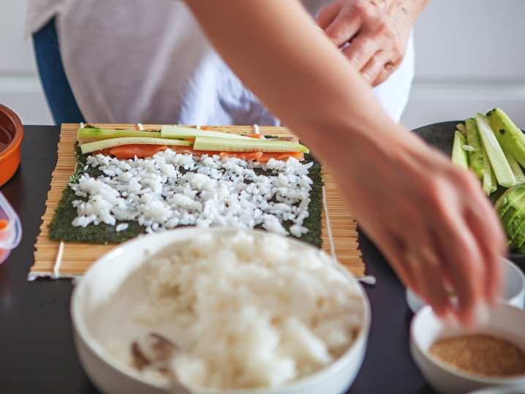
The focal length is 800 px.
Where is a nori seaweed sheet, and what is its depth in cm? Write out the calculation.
Position in the image: (134, 227)
Edge pixels: (53, 216), (321, 205)
Size in the image = √((321 - 53)² + (216 - 205)²) = 268 px
True size ≈ 20.9 cm
Depth = focal length × true size / size in the image = 800 × 20.9 / 268 = 62.4 cm
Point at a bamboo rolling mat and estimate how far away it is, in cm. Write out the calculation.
Position in the image: (89, 253)
Edge pixels: (42, 218), (352, 218)
Size in the image = 352 - 42 = 310 px
True size ≈ 23.7 cm
Depth = focal length × true size / size in the image = 800 × 23.7 / 310 = 61.2 cm
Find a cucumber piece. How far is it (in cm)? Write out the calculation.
Position in the image: (247, 145)
Edge pixels: (194, 144), (307, 148)
Size in the image = √((307 - 194)² + (148 - 144)²) = 113 px
True size ≈ 10.4 cm
Depth = focal length × true size / size in the image = 800 × 10.4 / 113 = 73.6 cm
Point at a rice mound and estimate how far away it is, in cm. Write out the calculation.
Position in the image: (252, 310)
Edge pixels: (138, 305), (362, 321)
Size in the image = √((362 - 138)² + (321 - 305)²) = 225 px
True size ≈ 12.9 cm
Depth = focal length × true size / size in the image = 800 × 12.9 / 225 = 45.9 cm
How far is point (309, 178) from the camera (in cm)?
70.1
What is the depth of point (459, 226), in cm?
40.7
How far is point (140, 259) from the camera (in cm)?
51.0
